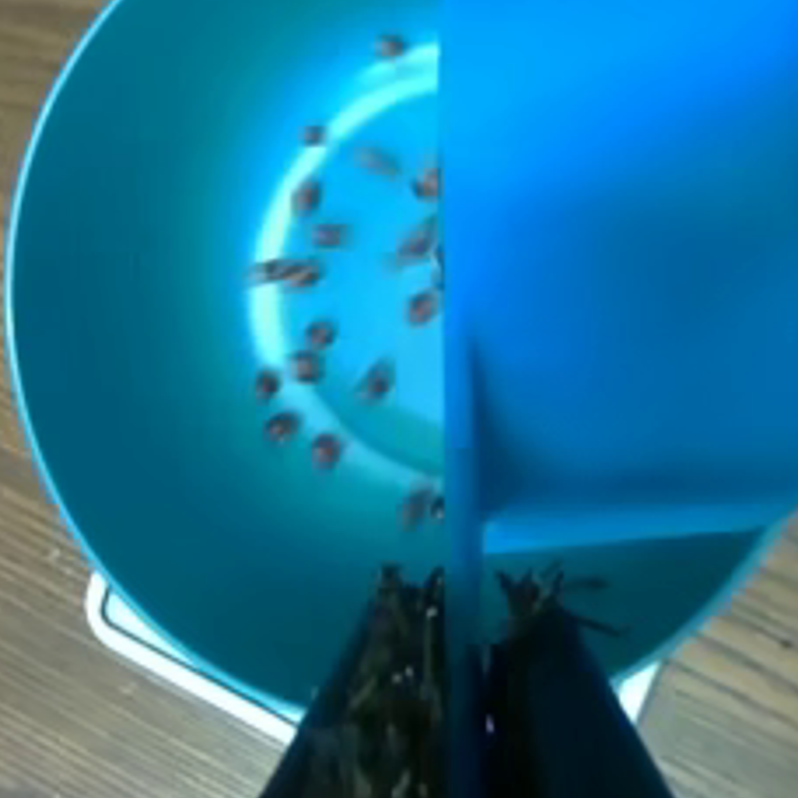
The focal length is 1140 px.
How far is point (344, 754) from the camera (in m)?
0.065
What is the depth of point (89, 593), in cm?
33.8
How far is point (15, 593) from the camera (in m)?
0.344
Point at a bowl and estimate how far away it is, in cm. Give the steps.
Position in the image: (239, 537)
Opposite edges: (12, 209), (416, 291)
Size in the image = sqrt((416 - 12)**2 + (291 - 209)**2) = 412 px
Actual size ~ 9.5 cm
Depth = focal length * actual size / size in the image = 1140 * 9.5 / 412 = 26.3 cm
